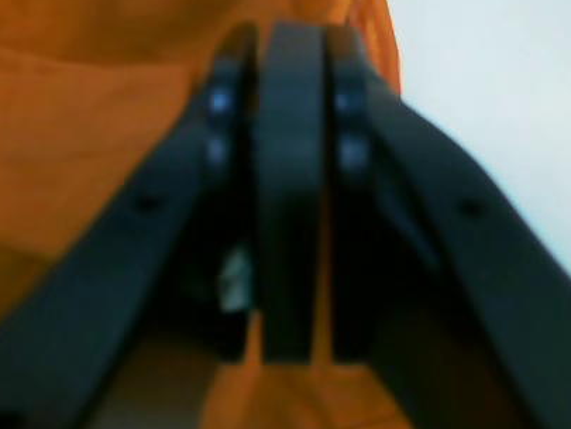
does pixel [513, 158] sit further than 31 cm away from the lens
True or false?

False

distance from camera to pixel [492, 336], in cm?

6.6 cm

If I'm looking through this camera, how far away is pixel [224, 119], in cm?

9.6 cm

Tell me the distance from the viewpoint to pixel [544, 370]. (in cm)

6.3 cm

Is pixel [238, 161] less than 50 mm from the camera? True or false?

False

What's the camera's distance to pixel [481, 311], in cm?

6.8 cm

